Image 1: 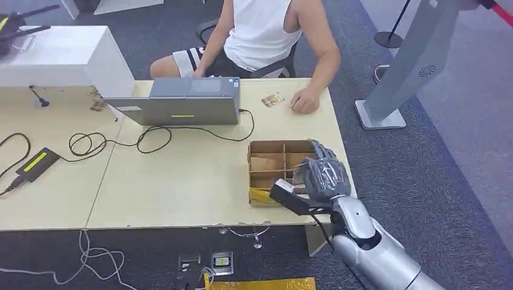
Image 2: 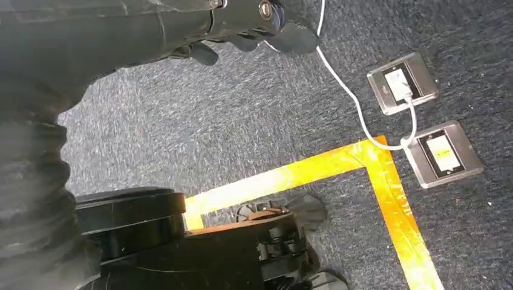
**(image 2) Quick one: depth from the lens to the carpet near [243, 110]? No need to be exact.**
742 millimetres

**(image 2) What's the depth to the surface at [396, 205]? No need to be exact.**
560 millimetres

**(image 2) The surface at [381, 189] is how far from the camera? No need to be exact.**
575 millimetres

